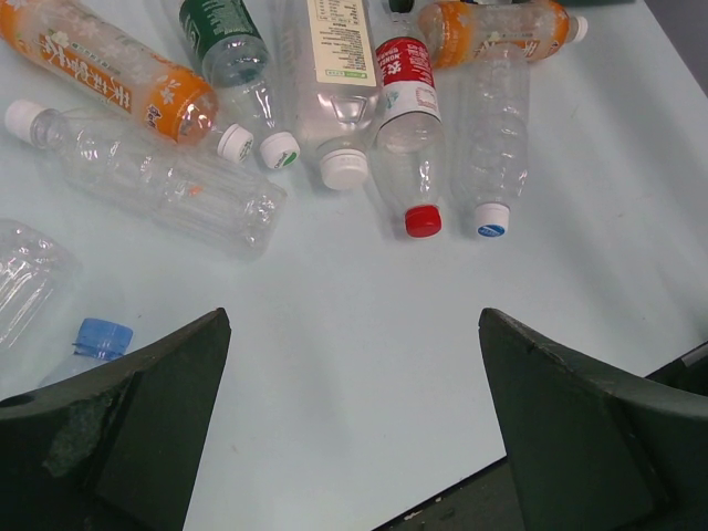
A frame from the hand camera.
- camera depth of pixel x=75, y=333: 0.315 meters
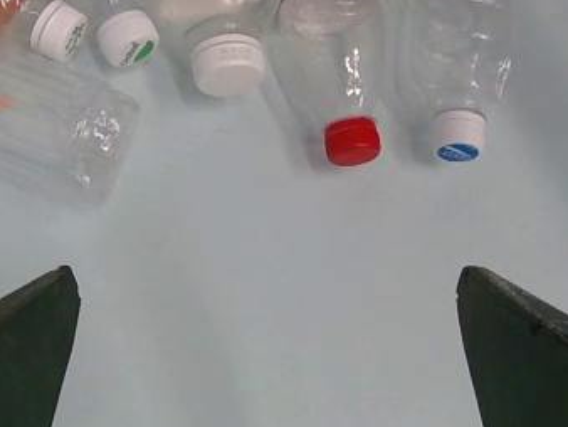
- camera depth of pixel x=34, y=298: 0.128 meters
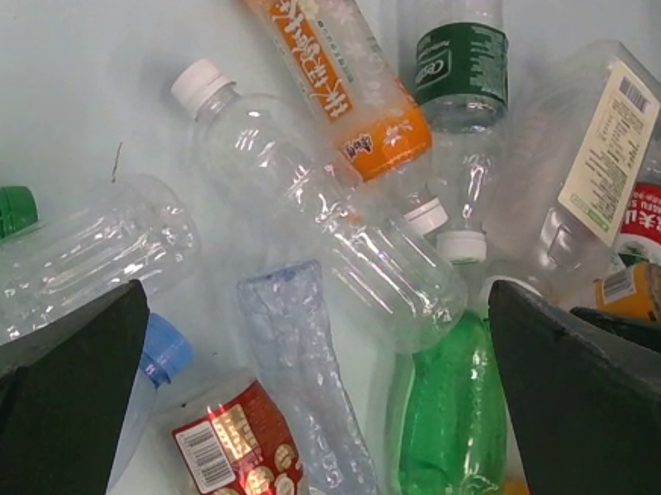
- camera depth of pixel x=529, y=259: 0.383 meters
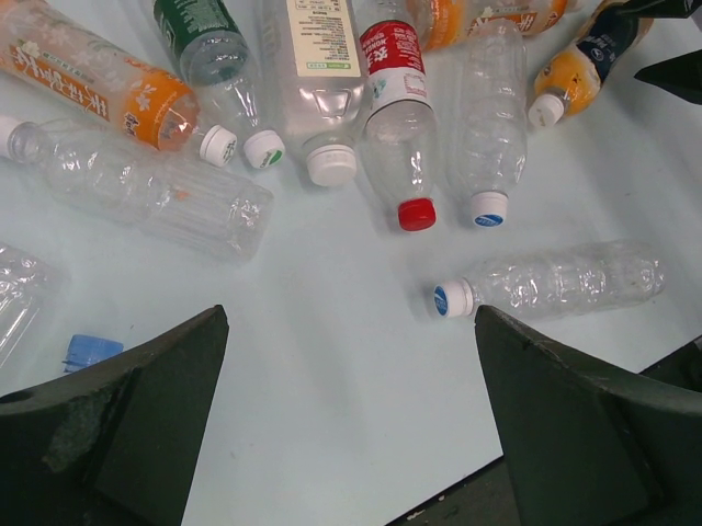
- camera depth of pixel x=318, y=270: 0.369 meters
